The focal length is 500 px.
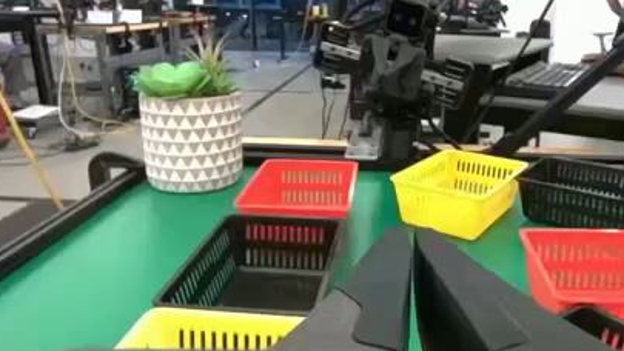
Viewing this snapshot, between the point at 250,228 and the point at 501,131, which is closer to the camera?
the point at 250,228

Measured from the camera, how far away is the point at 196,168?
0.672 metres

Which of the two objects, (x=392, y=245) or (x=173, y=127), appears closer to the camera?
(x=392, y=245)

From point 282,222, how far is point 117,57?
190.10 inches

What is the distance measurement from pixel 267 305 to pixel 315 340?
1.241ft

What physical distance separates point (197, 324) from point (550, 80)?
0.961m

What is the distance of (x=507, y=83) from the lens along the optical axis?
1019mm

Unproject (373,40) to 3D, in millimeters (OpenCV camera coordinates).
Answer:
(73, -158, 580)

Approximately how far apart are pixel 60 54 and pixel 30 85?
0.357 meters

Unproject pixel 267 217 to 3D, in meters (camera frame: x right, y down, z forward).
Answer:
(-0.041, 0.040, 0.482)

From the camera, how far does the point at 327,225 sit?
47.7 cm

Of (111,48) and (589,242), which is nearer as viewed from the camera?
(589,242)

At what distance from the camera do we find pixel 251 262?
1.611ft

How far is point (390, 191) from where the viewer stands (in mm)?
681

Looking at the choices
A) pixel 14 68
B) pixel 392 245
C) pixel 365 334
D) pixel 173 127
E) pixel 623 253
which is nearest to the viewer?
pixel 365 334

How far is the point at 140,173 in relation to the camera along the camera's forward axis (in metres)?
0.725

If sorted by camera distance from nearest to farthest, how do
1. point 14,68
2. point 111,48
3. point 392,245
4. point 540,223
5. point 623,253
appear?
point 392,245, point 623,253, point 540,223, point 14,68, point 111,48

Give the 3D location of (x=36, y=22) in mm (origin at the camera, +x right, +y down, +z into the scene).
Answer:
(-2106, -1181, 4033)

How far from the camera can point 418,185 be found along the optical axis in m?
0.552

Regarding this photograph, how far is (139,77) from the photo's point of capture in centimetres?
65.7

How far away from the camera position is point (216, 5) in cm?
521.1

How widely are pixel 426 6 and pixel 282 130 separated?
11.701 ft

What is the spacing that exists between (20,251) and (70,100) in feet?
14.723
